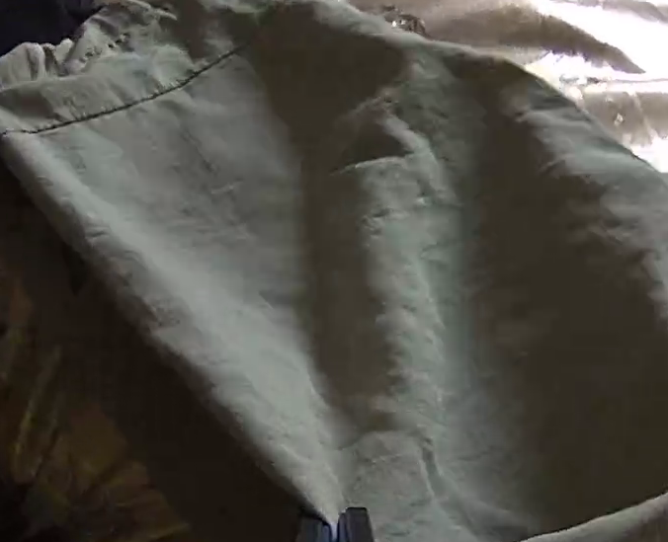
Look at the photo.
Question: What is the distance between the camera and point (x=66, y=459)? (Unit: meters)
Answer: About 0.256 meters

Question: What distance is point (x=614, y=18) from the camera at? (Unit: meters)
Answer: About 0.372 meters

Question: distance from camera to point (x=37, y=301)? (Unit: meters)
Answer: About 0.294 meters

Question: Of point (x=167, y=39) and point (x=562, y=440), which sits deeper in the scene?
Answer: Point (x=167, y=39)

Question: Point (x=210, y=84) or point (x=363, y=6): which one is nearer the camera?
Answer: Point (x=210, y=84)

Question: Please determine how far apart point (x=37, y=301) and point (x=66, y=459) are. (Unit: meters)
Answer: About 0.073 meters

